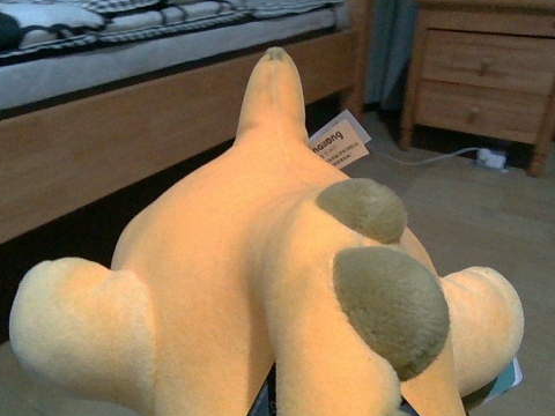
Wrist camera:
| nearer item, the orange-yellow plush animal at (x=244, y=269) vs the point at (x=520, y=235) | The orange-yellow plush animal at (x=244, y=269) |
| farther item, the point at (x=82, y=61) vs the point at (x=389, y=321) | The point at (x=82, y=61) |
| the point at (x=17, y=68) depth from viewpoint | 67.1 cm |
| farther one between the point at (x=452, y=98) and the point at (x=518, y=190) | The point at (x=452, y=98) |
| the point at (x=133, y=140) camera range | 82.9 cm |
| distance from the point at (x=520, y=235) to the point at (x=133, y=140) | 98.3 cm |
